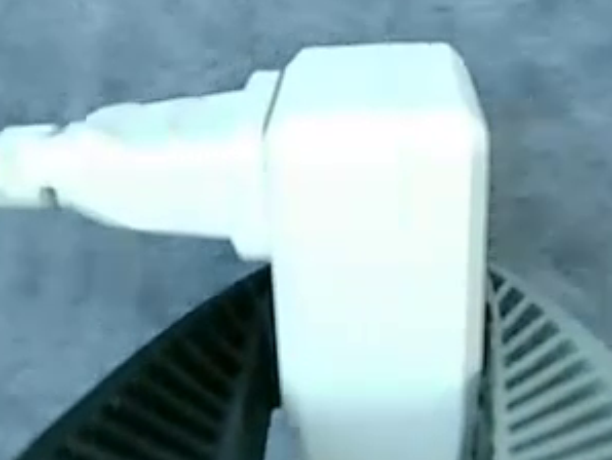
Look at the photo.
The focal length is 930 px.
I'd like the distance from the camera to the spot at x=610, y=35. ~0.112 m
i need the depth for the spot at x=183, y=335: ~0.115 m
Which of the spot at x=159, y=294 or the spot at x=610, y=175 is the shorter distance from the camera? the spot at x=610, y=175
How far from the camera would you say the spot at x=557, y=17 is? ~0.113 m
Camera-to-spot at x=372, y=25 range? ~0.118 m
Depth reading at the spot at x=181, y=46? ~0.124 m
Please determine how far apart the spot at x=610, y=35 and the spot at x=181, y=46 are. ~0.056 m
